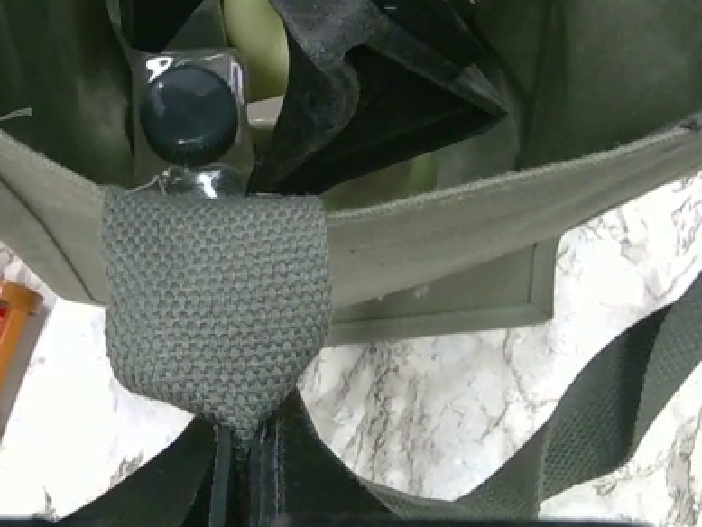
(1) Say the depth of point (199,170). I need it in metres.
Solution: About 0.254m
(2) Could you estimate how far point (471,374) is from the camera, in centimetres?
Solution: About 41.6cm
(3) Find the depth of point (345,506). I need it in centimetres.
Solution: About 8.0cm
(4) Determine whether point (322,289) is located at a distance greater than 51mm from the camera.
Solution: Yes
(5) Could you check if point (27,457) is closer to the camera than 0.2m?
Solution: No
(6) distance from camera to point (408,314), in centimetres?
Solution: About 41.7cm
